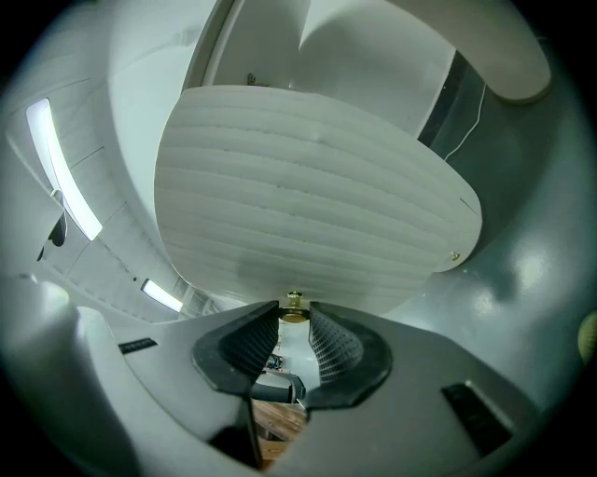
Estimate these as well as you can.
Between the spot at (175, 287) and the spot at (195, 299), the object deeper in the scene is the spot at (195, 299).
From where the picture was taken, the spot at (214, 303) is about 3.80 metres away.
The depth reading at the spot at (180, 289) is 2.49 metres.
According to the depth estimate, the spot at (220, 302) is 3.72 metres from the camera.
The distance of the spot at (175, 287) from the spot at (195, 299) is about 0.78 metres.
